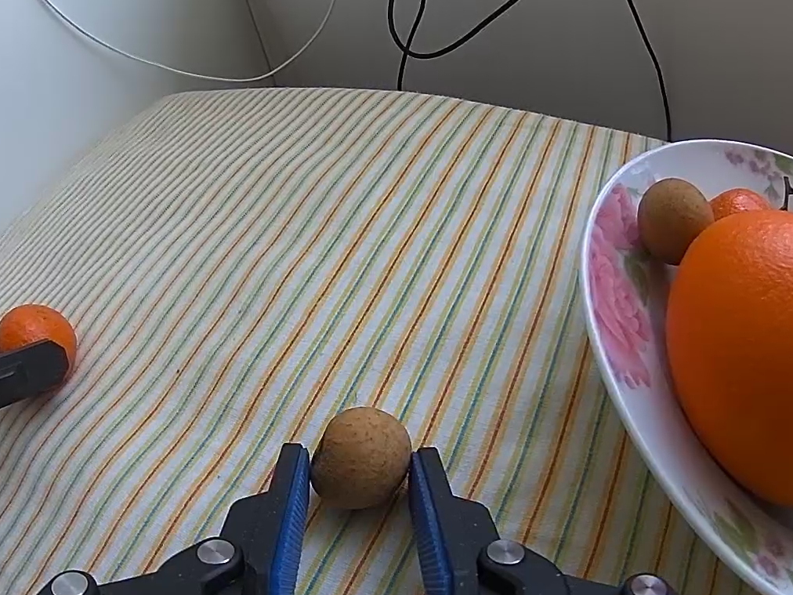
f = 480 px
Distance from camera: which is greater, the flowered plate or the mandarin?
The mandarin

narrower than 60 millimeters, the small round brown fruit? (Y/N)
Y

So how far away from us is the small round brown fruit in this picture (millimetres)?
Approx. 113 millimeters

